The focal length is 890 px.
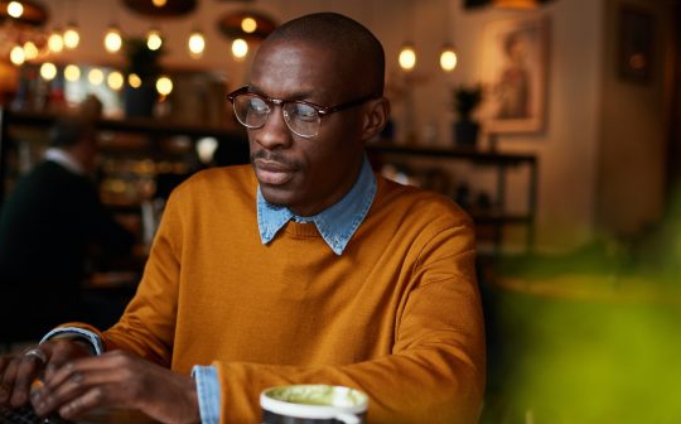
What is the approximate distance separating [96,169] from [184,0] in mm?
1290

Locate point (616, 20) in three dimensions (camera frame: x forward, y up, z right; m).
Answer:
(8.55, 1.84, 2.65)

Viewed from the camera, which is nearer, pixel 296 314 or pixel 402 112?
pixel 296 314

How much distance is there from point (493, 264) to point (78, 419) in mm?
3406

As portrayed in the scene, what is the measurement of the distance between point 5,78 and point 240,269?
9.76 m

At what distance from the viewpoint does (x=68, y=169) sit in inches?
167

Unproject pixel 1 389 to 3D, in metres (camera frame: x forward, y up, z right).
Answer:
(1.11, -0.22, -0.42)

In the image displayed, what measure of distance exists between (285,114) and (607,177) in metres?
7.84

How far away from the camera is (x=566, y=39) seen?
8.80 metres

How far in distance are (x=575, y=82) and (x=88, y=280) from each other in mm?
5701

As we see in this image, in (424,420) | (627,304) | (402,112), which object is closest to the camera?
(627,304)

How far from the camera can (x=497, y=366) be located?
84.1 inches

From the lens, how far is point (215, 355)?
1.43 metres

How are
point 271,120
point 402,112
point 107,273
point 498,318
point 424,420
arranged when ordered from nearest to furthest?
point 424,420 → point 271,120 → point 498,318 → point 107,273 → point 402,112

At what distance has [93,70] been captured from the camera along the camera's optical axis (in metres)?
10.2

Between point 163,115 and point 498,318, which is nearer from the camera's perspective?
point 498,318

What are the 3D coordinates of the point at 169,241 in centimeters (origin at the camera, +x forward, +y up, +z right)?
(149, -5, -29)

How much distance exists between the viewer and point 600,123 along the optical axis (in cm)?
854

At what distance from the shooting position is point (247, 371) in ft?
3.37

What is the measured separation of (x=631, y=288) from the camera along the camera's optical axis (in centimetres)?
327

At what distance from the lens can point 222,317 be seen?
1416 mm

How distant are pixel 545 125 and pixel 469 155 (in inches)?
101

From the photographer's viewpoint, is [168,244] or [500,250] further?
[500,250]
